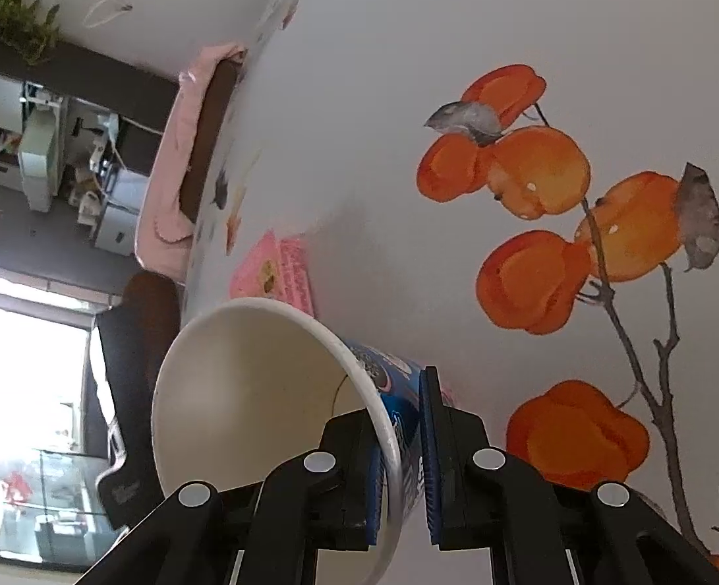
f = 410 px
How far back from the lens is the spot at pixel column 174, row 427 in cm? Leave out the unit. 12.8
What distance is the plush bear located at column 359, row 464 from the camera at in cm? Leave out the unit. not visible
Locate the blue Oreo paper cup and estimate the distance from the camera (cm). column 266, row 421, 14.3 cm
